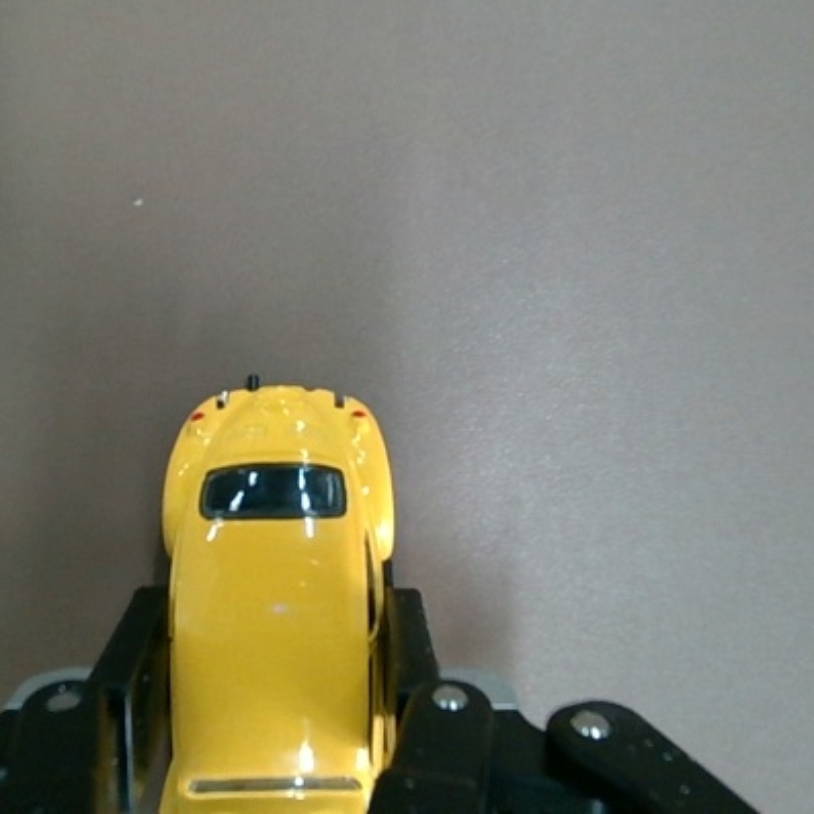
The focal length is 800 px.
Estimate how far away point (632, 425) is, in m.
0.173
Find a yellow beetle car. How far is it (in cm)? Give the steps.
Location: (275, 507)
Edge pixels: (170, 595), (381, 596)
Apparent size = √((381 - 170)² + (596 - 595)²) = 211 px
Physical size ≈ 3.7 cm
Depth = focal length · physical size / apparent size = 800 · 3.7 / 211 = 14.0 cm
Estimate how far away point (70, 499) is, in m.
0.173
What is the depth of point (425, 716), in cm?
11.1
